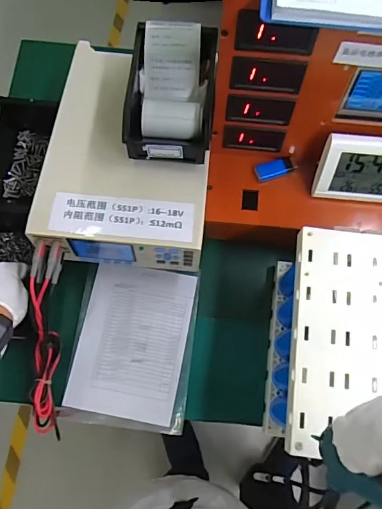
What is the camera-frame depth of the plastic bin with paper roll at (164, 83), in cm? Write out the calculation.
Opposite edges: (177, 22), (166, 160)
Physical span across the line of sight: about 17.9 cm
Span in pixels = sqrt((177 - 166)^2 + (160 - 22)^2) = 138 px
Focal length: about 410 px
Distance = focal length * physical span / span in pixels = 410 * 17.9 / 138 = 53.2 cm
